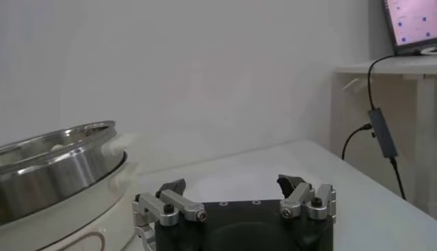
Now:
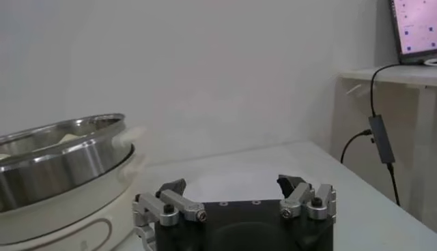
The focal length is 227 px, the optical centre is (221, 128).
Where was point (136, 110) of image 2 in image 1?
[129, 116]
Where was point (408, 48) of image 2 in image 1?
[403, 39]
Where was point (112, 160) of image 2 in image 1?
[102, 169]
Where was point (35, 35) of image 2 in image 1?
[22, 45]
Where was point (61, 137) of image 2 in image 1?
[50, 148]
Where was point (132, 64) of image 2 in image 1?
[122, 70]
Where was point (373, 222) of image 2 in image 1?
[381, 219]
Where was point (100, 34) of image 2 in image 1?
[88, 41]
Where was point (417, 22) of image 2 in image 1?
[410, 12]
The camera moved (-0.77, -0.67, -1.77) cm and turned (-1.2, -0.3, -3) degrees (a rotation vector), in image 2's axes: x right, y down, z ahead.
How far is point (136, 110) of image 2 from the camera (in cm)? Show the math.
Same point in image 1: (129, 116)
Lens distortion: small
Corrected for the turn = (129, 116) rotated by (1.2, 0.3, 3) degrees = (131, 106)
Shift in x = 131 - 136 = -5 px, too small to triangulate
Estimated depth ≈ 68.6 cm
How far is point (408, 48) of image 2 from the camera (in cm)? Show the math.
Same point in image 1: (403, 39)
Lens distortion: small
Corrected for the turn = (403, 39) rotated by (1.2, 0.3, 3) degrees = (411, 43)
Shift in y = 43 - 48 = -5 px, too small to triangulate
Estimated depth ≈ 63.0 cm
